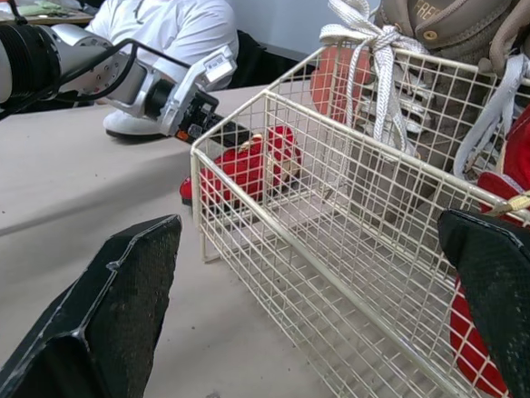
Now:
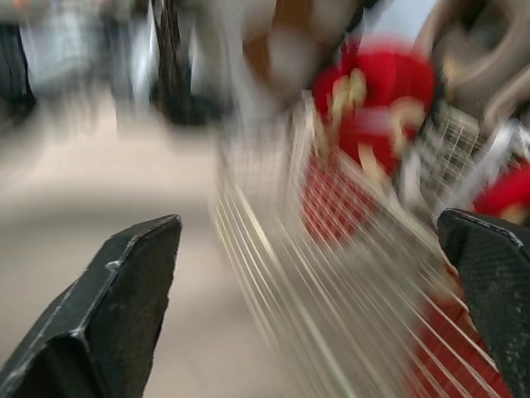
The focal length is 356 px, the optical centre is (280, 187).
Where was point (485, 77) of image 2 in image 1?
[473, 13]
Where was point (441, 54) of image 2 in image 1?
out of view
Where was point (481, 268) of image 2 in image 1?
on the gripper
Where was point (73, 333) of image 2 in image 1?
on the gripper
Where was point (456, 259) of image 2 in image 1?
on the gripper
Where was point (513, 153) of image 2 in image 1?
[522, 84]
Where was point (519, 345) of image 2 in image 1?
on the gripper
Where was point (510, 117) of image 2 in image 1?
[511, 48]
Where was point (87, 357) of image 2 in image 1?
on the gripper
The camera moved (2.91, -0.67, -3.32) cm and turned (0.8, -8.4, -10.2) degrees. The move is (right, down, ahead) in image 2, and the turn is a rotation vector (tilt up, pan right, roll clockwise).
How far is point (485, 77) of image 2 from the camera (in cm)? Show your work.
Match in image 1: (473, 13)
Lens distortion: small
Without the rotation = (473, 13) rotated by (-0.8, 8.4, 10.2) degrees = (577, 47)
Parallax in x = 577 - 485 = 92 px
Pixels from centre = 577 - 280 = 297 px
Depth = (focal length * move right - pixels from centre * move ahead) / parallax = (356 * 2.91 - 297 * (-3.32)) / 92 = (1035.96 - (-986.04)) / 92 = 2022 / 92 = 22.0 cm
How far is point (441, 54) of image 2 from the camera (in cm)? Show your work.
Match in image 1: out of view, so can't triangulate
Depth by eye ≈ 25.2 cm
